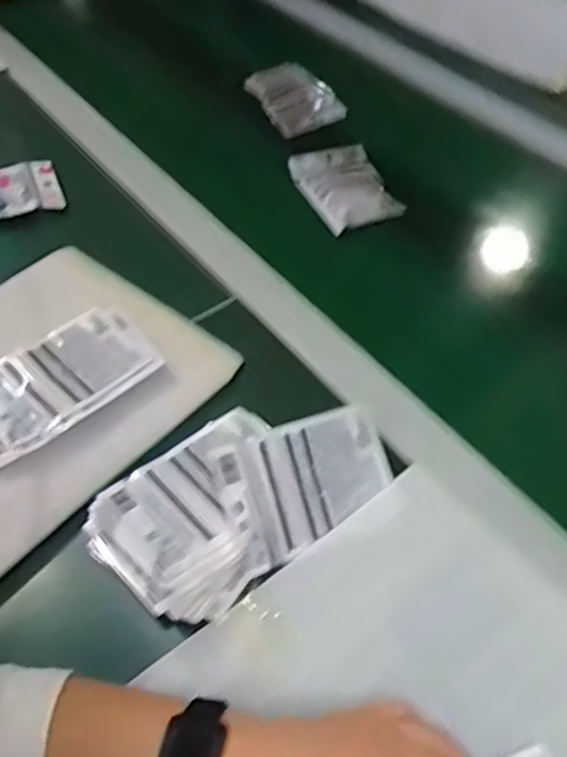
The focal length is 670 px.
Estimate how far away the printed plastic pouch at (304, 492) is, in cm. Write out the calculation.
Endpoints: (227, 513), (383, 449)
Actual span ≈ 13.0 cm
Apparent span = √((383 - 227)² + (513 - 449)²) = 169 px
Depth = focal length · actual span / apparent span = 670 · 13.0 / 169 = 51.5 cm
